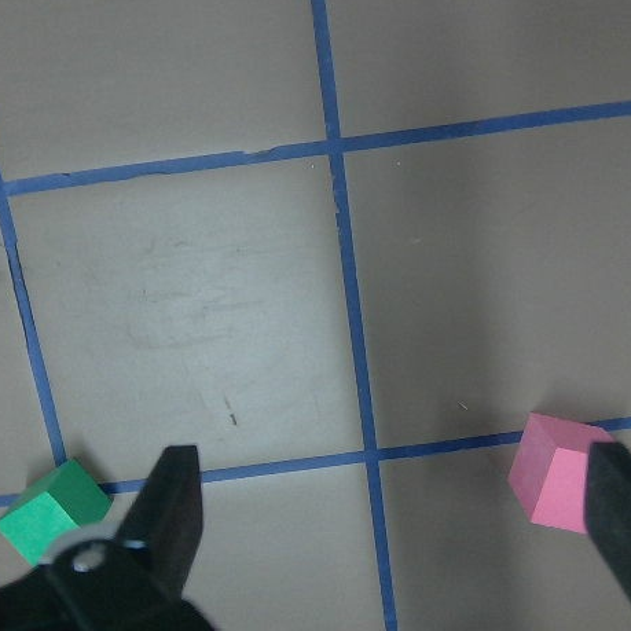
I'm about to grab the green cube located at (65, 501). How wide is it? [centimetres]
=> 4.3 centimetres
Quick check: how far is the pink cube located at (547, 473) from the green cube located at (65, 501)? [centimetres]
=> 34.1 centimetres
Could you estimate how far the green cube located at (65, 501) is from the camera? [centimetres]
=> 45.9 centimetres
